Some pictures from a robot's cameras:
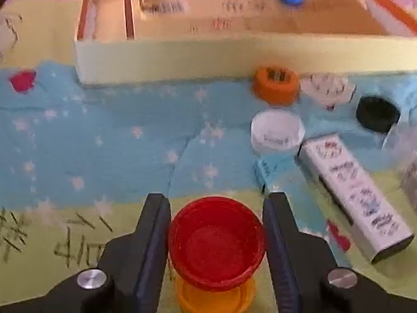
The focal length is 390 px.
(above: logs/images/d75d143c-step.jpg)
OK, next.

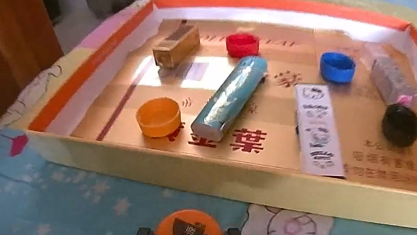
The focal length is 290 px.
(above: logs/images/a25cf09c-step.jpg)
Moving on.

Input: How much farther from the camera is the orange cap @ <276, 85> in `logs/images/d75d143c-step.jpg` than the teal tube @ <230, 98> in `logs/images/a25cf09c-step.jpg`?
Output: 66 mm.
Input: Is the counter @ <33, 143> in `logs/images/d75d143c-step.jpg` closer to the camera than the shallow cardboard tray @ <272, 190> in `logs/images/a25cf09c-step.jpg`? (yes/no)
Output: No.
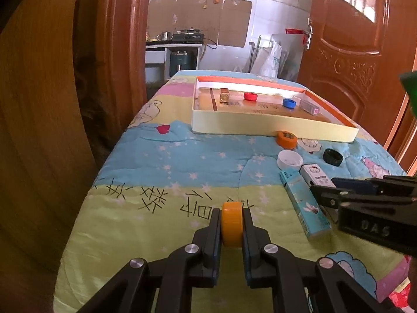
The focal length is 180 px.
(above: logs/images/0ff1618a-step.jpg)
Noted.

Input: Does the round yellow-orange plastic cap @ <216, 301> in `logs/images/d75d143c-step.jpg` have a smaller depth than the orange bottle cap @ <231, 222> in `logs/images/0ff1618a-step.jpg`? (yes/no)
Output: No.
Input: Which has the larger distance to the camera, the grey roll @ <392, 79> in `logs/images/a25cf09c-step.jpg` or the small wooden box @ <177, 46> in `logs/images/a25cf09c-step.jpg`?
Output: The small wooden box.
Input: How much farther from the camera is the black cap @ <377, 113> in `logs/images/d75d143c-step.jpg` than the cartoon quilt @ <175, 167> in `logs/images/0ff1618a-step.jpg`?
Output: 64 mm.
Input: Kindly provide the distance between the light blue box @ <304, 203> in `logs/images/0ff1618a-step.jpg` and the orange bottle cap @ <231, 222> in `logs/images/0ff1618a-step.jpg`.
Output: Around 85 mm.
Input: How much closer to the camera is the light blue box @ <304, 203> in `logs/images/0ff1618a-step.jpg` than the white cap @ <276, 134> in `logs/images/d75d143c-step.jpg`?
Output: 64 mm.
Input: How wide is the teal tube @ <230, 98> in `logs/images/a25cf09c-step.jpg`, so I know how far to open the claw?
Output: Around 22 mm.
